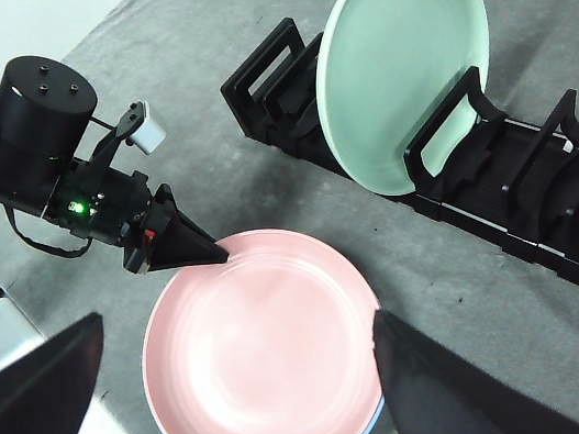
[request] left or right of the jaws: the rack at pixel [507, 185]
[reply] right
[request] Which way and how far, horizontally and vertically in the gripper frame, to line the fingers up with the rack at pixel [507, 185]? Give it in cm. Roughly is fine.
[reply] 19 to the right; 4 down
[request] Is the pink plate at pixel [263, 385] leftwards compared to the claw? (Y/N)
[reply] N
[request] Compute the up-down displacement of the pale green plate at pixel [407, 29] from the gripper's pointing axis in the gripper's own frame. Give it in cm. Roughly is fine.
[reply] 6 up
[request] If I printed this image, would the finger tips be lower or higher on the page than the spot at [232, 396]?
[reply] higher
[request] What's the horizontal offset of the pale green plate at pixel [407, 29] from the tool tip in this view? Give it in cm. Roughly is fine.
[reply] 14 to the right
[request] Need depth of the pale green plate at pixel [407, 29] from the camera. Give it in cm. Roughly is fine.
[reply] 41
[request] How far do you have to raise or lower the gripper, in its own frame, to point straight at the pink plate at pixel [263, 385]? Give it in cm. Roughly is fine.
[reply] 22 down
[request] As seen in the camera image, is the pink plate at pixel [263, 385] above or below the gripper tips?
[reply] below
